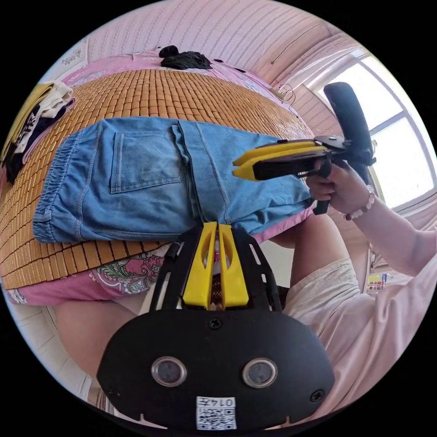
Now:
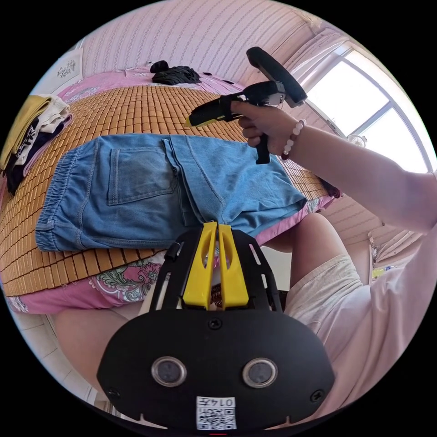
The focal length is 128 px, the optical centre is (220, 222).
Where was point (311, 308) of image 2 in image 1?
[312, 309]
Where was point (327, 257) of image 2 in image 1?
[330, 260]
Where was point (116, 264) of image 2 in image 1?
[118, 257]
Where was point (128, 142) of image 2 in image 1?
[133, 126]
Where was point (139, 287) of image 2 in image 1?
[141, 279]
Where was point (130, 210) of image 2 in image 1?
[135, 200]
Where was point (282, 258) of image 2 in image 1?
[284, 254]
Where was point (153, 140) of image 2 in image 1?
[160, 124]
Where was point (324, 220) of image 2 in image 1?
[329, 221]
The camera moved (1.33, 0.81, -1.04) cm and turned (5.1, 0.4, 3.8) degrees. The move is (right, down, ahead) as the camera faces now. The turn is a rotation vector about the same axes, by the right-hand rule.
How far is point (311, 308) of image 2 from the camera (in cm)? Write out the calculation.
Same point in image 1: (312, 309)
Lens distortion: too large to triangulate
Depth ≈ 18.0 cm
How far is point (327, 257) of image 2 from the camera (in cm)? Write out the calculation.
Same point in image 1: (330, 260)
Lens distortion: too large to triangulate
Depth ≈ 25.5 cm
